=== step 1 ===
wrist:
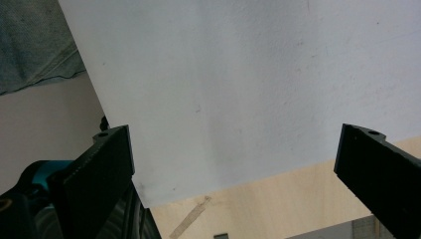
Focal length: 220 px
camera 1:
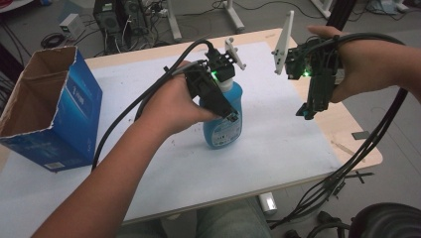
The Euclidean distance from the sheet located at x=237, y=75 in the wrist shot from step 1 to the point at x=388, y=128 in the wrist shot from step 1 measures 199 mm.
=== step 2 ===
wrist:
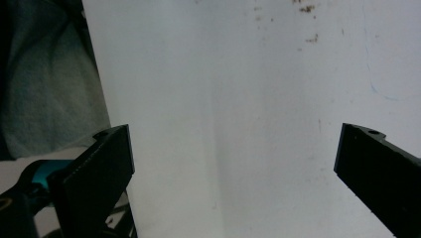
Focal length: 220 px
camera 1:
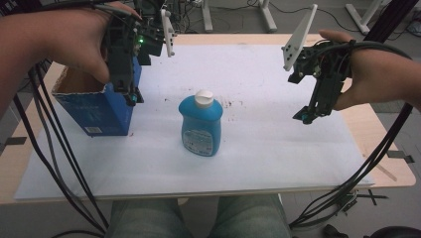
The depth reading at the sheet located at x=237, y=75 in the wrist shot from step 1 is 236 mm.
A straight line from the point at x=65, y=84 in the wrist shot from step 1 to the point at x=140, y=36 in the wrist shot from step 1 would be 756 mm long.
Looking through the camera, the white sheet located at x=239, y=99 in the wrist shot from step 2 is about 245 mm away.
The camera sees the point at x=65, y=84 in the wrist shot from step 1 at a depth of 808 mm.
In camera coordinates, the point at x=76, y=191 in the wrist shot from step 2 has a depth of 62 mm.
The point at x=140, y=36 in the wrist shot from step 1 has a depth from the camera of 221 mm.
